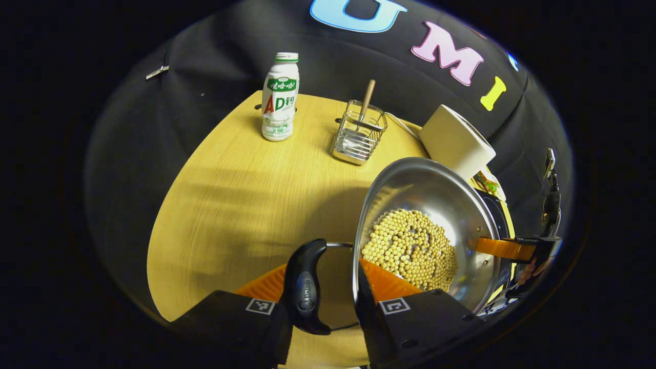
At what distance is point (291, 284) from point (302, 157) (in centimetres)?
21.6

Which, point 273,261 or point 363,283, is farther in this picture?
point 273,261

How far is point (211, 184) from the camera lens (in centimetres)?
18.7

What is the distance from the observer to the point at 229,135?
25.3 cm

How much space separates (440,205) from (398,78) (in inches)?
19.24

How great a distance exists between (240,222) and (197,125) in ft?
1.980

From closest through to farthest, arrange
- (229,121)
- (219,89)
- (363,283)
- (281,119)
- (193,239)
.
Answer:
(363,283) < (193,239) < (281,119) < (229,121) < (219,89)

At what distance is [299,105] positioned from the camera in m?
0.381

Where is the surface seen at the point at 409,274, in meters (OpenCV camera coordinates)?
(0.106, 0.128, 0.163)

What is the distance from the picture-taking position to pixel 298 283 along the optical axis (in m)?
0.082

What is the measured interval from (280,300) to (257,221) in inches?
4.90

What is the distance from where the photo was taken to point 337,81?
43.1cm

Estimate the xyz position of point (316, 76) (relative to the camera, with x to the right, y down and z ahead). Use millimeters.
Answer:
(-35, -401, 408)

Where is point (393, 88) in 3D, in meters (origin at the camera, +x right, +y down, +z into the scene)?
(0.227, -0.388, 0.436)

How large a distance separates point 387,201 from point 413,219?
61 mm

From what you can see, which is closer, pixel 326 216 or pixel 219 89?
pixel 326 216

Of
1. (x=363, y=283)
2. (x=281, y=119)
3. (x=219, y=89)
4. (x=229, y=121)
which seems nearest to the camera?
(x=363, y=283)

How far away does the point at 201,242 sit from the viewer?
0.138 meters

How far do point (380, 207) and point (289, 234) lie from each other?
0.386 feet

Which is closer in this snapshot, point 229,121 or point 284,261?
point 284,261

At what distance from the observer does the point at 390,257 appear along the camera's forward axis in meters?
0.174

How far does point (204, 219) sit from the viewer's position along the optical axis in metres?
0.156

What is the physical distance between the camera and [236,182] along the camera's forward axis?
200 millimetres
